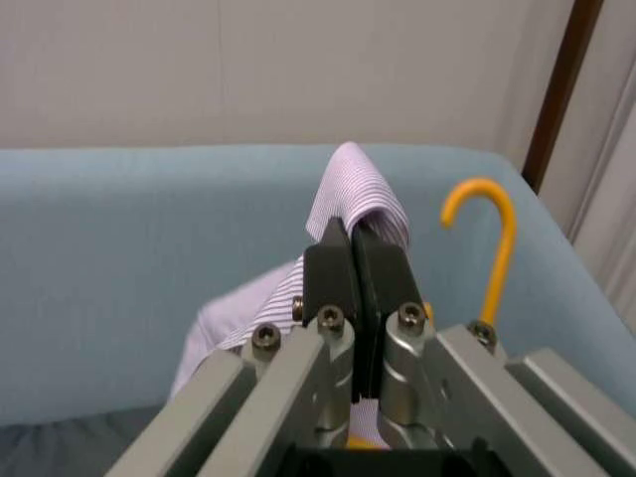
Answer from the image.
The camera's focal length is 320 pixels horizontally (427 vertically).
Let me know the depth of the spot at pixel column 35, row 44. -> about 574 mm
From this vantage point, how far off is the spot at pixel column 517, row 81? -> about 778 mm
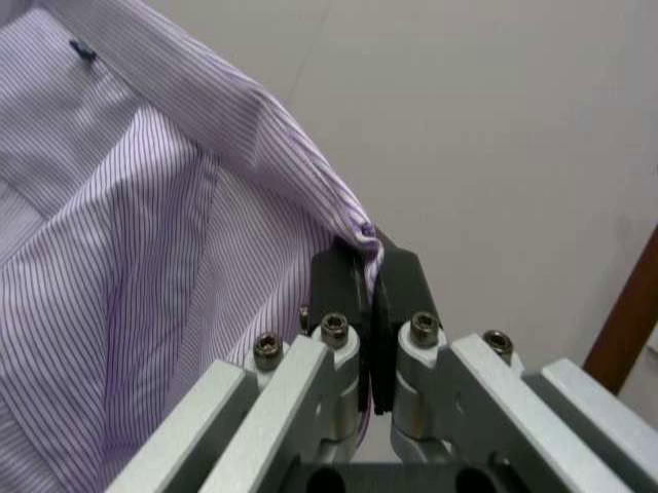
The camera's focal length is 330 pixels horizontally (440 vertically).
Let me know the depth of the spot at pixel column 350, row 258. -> about 118 mm
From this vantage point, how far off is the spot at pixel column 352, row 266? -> about 115 mm
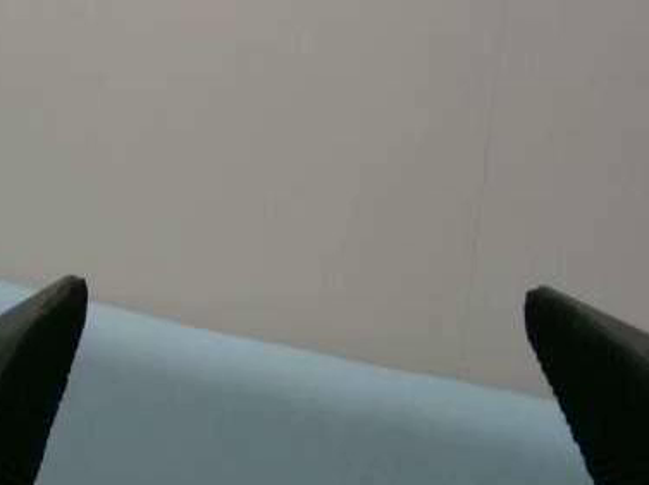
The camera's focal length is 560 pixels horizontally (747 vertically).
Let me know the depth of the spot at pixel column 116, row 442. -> about 365 mm
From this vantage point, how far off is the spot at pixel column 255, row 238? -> about 467 mm
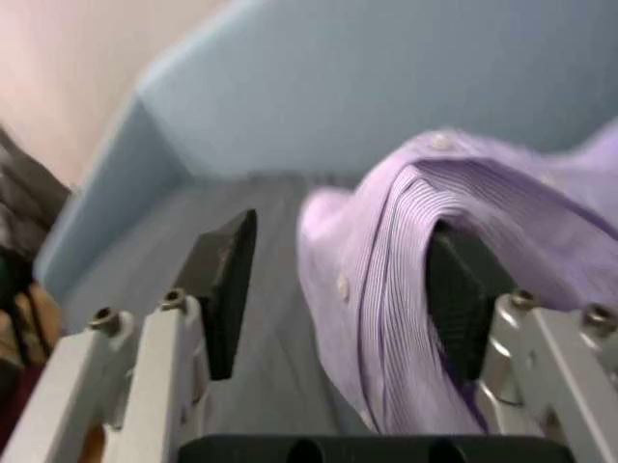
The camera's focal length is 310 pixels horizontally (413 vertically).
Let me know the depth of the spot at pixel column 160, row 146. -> about 1182 mm
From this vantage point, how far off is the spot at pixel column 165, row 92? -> about 1084 mm
